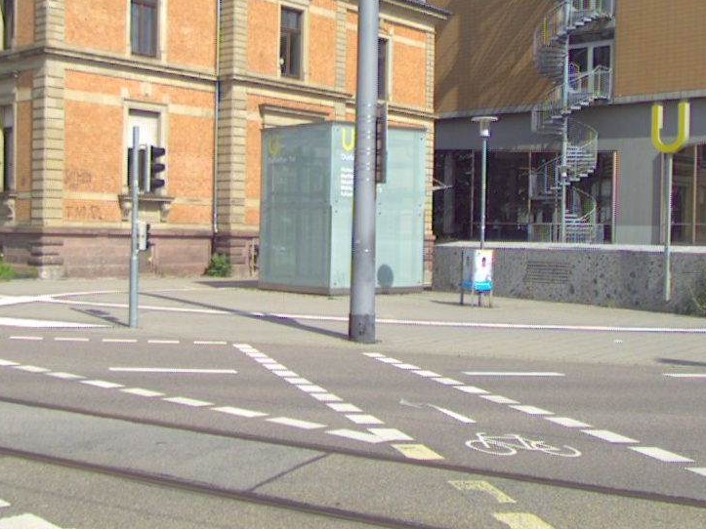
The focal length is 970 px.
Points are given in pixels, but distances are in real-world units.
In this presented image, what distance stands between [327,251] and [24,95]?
10962 mm

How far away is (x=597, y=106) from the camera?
48865mm

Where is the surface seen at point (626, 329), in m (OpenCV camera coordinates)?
(4.73, 1.10, 18.04)

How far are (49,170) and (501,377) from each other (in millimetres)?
19226

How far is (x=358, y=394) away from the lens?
9.64 m

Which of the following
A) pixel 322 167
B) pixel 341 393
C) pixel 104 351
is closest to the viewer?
pixel 341 393

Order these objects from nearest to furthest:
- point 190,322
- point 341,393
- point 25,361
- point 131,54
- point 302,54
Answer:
point 341,393, point 25,361, point 190,322, point 131,54, point 302,54

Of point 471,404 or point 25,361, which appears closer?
point 471,404

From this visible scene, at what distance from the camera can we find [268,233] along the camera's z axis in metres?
25.7

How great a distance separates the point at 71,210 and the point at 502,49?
28.1m

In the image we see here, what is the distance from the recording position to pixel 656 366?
13879 millimetres

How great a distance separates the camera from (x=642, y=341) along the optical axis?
54.4ft

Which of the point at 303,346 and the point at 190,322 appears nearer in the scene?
the point at 303,346

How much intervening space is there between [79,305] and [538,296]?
11.4m

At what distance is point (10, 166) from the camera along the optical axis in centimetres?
2922

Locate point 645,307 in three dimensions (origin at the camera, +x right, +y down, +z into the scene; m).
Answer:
(6.24, 0.90, 22.16)

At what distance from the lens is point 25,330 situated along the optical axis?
15.1 m

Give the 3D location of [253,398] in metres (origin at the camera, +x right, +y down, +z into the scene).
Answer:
(-0.93, 1.19, 8.91)

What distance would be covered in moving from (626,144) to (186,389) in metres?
40.1

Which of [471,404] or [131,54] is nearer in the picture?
[471,404]

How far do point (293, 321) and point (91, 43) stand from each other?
580 inches

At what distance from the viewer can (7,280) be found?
2542 cm

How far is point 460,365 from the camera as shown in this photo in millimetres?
12709
